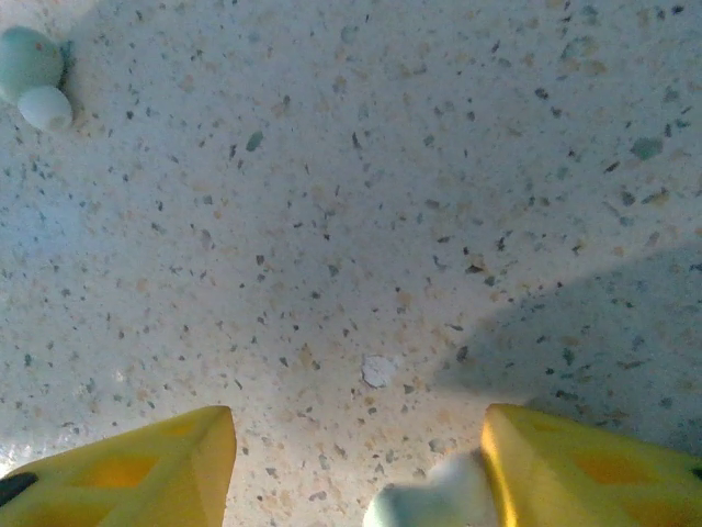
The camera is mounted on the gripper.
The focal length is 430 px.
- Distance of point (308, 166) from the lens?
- 104 mm
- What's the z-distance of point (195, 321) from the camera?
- 116 mm
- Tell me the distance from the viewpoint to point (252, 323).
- 111 mm
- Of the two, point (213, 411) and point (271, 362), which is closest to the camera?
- point (213, 411)
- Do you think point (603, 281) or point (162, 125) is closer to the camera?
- point (603, 281)
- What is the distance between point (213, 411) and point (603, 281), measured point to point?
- 82 mm
